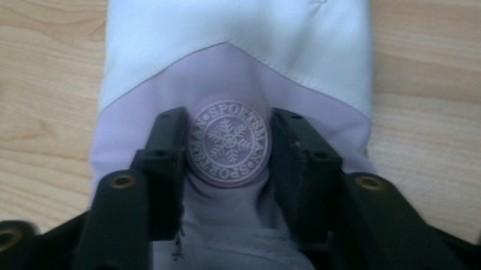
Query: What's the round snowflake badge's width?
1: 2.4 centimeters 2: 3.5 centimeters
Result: 1
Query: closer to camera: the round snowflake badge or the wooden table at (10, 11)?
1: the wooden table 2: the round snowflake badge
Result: 2
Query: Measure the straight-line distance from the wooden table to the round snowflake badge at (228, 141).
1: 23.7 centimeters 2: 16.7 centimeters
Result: 2
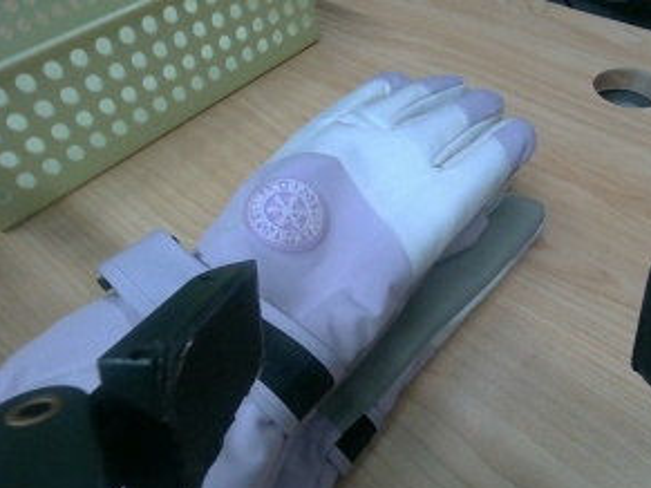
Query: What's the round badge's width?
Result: 2.8 centimeters.
